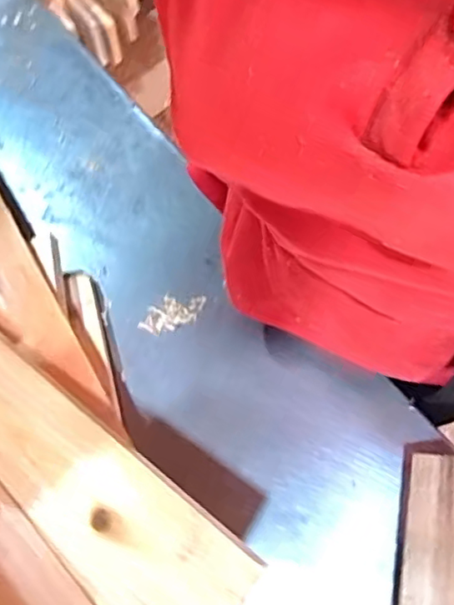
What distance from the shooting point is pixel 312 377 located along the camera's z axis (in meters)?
0.497

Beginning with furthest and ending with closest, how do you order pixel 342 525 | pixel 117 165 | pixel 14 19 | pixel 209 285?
pixel 14 19
pixel 117 165
pixel 209 285
pixel 342 525

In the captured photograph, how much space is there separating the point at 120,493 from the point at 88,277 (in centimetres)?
23.2

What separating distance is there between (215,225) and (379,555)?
11.93 inches

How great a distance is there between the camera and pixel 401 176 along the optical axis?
0.626ft

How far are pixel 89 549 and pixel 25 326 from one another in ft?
0.604

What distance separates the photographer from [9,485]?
37.0 centimetres

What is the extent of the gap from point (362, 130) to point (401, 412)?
34.1cm

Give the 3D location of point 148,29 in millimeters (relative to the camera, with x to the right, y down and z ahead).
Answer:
(-154, -530, 1174)

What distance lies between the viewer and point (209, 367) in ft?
1.652

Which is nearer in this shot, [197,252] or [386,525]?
[386,525]

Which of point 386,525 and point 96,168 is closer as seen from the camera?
point 386,525

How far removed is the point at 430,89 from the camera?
0.575 feet

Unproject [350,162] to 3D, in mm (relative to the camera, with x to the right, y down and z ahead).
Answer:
(39, -44, 193)

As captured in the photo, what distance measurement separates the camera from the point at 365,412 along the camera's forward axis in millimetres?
483

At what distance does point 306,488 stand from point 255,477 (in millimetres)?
40

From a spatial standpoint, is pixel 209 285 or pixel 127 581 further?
pixel 209 285

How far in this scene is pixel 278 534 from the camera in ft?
1.478

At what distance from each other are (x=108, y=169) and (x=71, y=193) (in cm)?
4.3

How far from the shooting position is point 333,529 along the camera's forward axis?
0.451m

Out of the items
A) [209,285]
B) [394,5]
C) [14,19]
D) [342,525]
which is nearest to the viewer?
[394,5]

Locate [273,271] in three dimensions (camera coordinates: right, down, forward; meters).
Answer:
(0.034, -0.023, 0.439)

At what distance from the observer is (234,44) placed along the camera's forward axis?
0.185 meters
